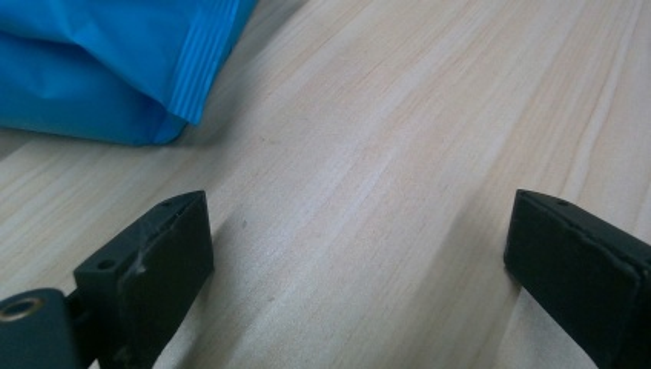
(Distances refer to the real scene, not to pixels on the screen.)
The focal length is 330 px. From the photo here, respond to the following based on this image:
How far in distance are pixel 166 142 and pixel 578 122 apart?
152 mm

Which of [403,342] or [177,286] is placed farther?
[403,342]

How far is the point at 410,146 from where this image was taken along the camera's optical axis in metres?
0.120

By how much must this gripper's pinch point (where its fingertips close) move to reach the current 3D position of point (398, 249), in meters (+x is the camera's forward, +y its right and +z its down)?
(-0.010, 0.013, 0.013)

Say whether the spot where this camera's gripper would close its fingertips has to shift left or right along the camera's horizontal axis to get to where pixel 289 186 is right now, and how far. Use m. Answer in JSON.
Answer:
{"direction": "left", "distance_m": 0.022}

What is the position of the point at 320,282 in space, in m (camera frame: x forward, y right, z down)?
(0.098, -0.002, 0.029)

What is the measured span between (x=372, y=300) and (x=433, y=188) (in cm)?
4.3

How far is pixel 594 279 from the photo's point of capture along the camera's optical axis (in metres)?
0.064

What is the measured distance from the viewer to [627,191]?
113mm

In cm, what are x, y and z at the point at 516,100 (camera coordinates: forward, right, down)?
(13.1, 7.5, -3.3)

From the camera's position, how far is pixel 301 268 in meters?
0.100

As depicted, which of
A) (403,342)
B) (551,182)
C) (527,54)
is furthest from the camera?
(527,54)

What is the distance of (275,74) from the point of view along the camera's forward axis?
5.35 inches

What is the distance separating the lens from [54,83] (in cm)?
9.0

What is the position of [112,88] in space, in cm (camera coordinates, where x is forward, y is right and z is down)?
(9.2, -5.9, -2.7)

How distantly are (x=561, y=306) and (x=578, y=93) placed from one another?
0.101 meters

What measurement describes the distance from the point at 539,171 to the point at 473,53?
6.0 centimetres

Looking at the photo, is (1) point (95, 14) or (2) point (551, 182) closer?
(1) point (95, 14)

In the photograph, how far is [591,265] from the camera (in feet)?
0.211

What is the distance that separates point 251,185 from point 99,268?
61mm

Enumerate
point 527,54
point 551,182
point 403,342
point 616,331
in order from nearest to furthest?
point 616,331
point 403,342
point 551,182
point 527,54

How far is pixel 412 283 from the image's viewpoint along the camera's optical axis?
0.099m

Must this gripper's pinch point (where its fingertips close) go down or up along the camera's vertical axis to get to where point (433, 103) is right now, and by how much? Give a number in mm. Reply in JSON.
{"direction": "up", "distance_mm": 39}

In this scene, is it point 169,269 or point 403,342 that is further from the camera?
point 403,342

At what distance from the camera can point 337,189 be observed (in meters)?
0.112

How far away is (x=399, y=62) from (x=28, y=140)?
14.5 centimetres

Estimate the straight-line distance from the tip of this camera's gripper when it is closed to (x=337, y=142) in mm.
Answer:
25
